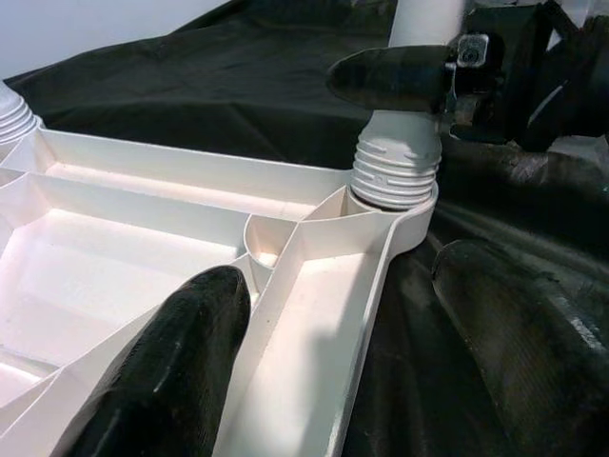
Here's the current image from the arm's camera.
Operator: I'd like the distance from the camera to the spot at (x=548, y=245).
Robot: 24.2cm, roughly.
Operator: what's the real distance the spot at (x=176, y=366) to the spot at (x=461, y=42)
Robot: I get 16.6cm.
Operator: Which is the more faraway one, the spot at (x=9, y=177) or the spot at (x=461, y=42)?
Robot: The spot at (x=9, y=177) is further.
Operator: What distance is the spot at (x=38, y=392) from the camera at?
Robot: The camera is 14.8cm from the spot at (x=38, y=392).
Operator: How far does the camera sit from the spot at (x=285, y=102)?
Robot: Looks like 37.1cm.
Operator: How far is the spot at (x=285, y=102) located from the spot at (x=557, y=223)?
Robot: It's about 25.0cm.
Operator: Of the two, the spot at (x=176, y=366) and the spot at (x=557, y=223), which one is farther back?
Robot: The spot at (x=557, y=223) is further.
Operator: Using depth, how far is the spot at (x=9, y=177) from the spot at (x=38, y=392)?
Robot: Close to 22.3cm.
